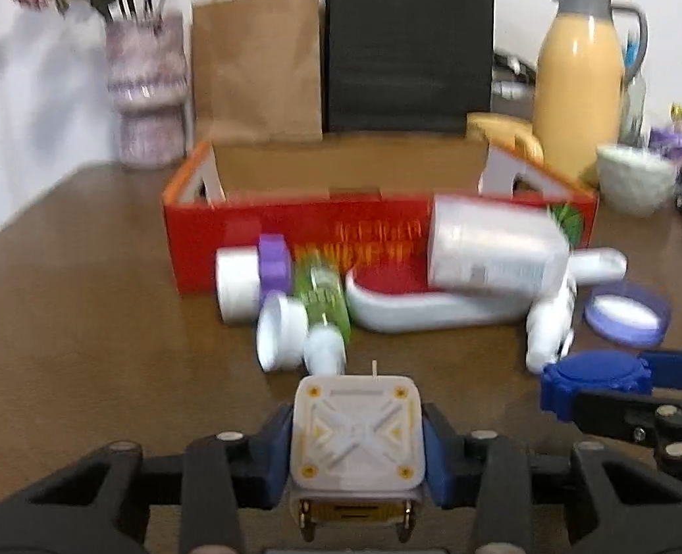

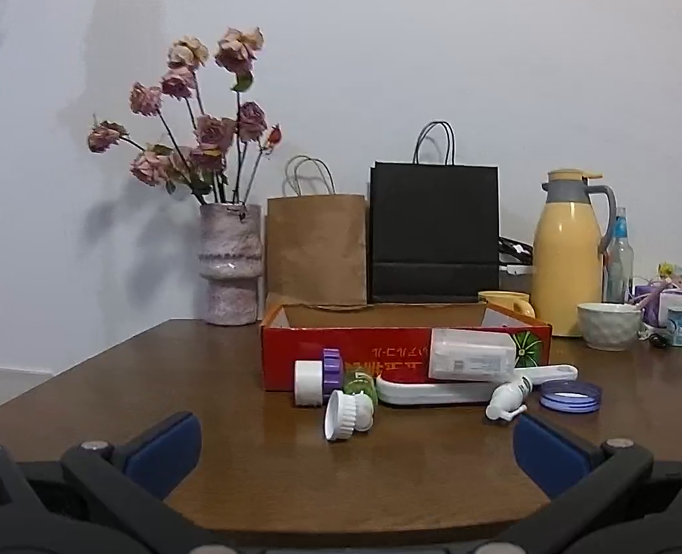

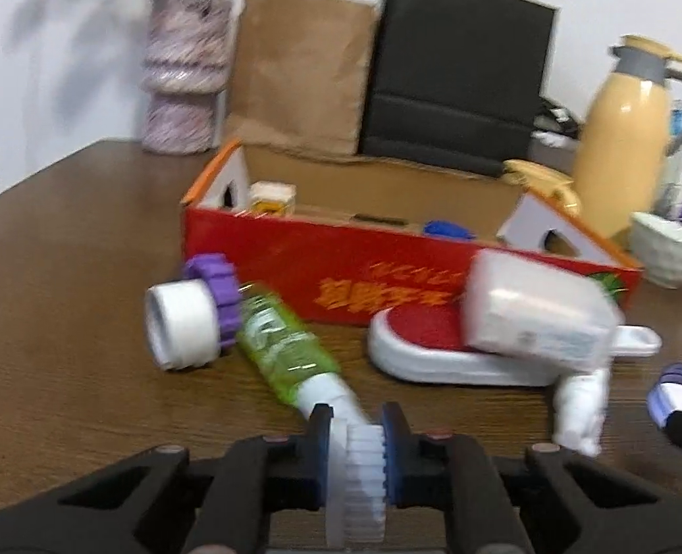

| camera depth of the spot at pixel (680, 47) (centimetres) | 71.7 |
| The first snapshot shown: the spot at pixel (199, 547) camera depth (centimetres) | 6.1 |
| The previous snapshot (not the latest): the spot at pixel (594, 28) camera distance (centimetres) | 102.5 |
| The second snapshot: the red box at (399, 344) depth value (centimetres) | 51.9 |
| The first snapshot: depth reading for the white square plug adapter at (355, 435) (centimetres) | 12.6 |
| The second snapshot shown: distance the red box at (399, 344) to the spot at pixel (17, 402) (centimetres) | 42.3 |
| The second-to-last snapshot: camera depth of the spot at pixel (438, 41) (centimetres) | 103.0 |
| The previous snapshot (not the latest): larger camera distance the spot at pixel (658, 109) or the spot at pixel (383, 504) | spot at pixel (658, 109) |
